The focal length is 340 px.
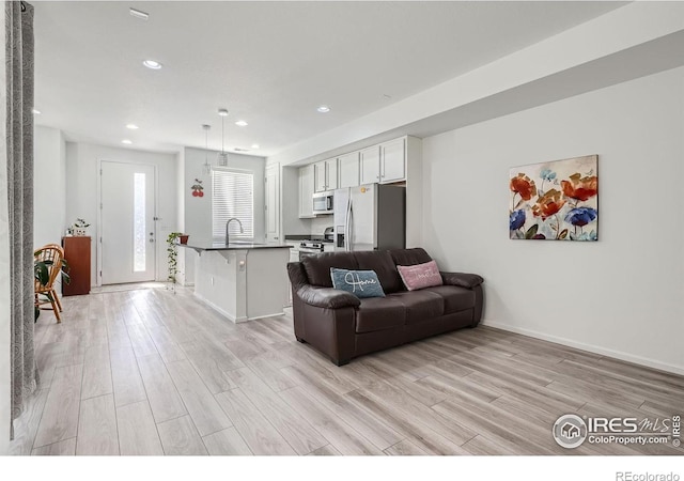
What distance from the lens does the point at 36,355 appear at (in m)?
3.05

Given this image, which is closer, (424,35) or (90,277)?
(424,35)

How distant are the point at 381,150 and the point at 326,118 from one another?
2.97 feet

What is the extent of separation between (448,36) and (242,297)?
3.47 m

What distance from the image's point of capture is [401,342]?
10.8 ft

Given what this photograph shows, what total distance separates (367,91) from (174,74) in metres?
2.05

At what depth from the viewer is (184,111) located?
182 inches

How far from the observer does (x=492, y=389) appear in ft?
8.21

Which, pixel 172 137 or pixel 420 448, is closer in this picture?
pixel 420 448

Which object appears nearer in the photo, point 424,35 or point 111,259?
point 424,35

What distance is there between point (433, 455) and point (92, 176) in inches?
294

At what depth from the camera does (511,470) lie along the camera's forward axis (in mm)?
1604

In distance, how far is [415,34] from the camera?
2842 millimetres

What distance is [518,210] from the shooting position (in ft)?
12.4

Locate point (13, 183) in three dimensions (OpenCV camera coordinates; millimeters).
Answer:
(-1843, -321, 1931)

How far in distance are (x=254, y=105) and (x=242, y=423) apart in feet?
12.2

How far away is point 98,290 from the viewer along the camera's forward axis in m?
6.27

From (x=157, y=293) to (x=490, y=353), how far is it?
17.4 feet

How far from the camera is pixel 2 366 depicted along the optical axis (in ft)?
5.21

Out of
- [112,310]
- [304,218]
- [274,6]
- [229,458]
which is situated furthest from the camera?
[304,218]

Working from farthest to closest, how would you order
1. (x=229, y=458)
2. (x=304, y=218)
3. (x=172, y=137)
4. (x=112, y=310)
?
1. (x=304, y=218)
2. (x=172, y=137)
3. (x=112, y=310)
4. (x=229, y=458)

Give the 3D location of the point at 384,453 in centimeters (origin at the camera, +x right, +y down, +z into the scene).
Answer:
(22, 110, 177)

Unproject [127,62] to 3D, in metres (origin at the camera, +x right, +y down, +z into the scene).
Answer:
(-2.05, -1.70, 3.29)
